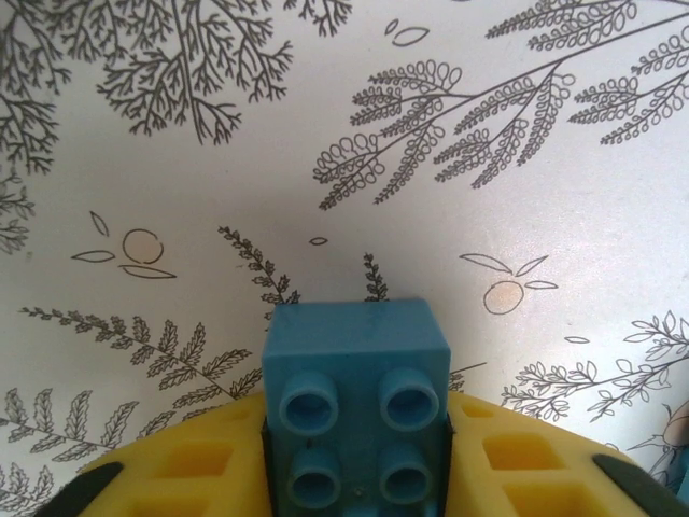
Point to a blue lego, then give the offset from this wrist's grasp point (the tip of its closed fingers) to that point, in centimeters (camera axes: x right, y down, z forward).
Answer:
[357,355], offset (0.0, -1.8, -2.2)

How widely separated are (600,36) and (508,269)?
0.04 metres

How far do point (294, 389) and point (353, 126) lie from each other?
0.152ft

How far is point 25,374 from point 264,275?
5.5 centimetres

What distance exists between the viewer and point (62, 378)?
0.09m

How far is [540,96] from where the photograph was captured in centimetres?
7.5

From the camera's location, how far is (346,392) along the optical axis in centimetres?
7.3

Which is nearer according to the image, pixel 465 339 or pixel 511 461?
pixel 511 461

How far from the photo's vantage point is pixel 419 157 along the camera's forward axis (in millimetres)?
78

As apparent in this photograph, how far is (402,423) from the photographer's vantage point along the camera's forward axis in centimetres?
7.1

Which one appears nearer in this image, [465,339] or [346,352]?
[346,352]

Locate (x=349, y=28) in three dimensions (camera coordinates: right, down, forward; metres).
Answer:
(0.000, -0.039, 0.070)

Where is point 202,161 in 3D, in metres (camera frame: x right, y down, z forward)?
(-0.026, -0.018, 0.075)

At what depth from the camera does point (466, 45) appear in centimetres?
7.2

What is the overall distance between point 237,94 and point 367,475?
0.240ft

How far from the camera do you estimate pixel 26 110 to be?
0.07 meters

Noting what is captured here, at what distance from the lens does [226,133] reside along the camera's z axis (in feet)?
0.24
